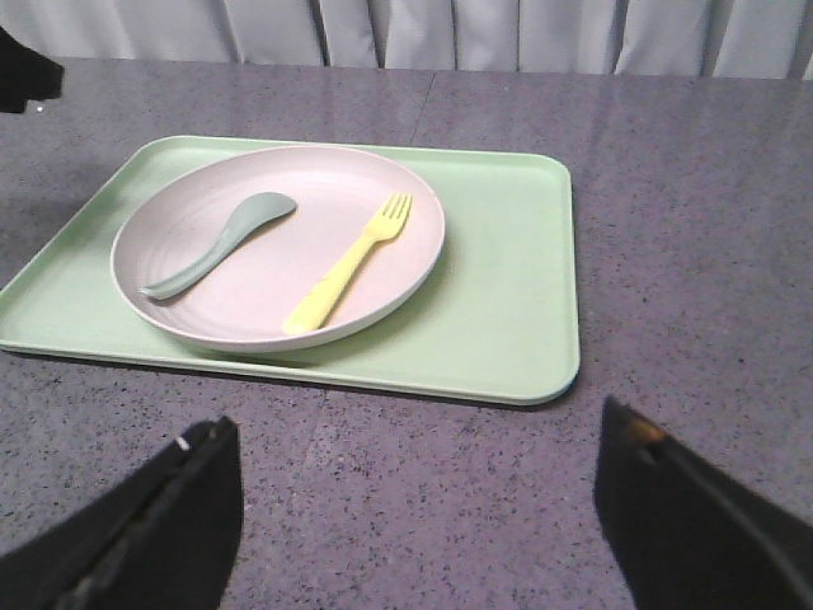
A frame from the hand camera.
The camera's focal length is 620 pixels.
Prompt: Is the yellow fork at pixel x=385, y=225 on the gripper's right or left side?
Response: left

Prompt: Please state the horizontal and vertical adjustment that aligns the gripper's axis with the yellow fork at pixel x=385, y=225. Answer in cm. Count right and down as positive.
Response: -1.9, 4.8

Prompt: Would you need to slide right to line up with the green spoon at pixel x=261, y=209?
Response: no

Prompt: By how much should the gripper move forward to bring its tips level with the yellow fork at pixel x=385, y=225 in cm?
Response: 35.9

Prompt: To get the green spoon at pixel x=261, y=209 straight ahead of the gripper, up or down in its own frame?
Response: down

